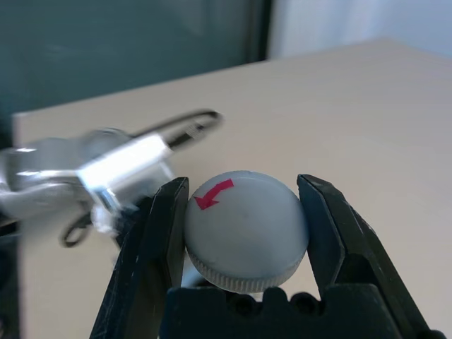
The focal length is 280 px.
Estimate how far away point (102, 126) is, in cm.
58.7
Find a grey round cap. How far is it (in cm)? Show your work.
Position in the image: (247, 236)
Endpoints: (184, 232), (307, 232)
Size in pixels = 307 - 184 = 123 px
Actual size: about 4.7 cm
Depth = focal length * actual size / size in pixels = 280 * 4.7 / 123 = 10.7 cm
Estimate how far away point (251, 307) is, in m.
0.062
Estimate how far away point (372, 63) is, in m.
0.882
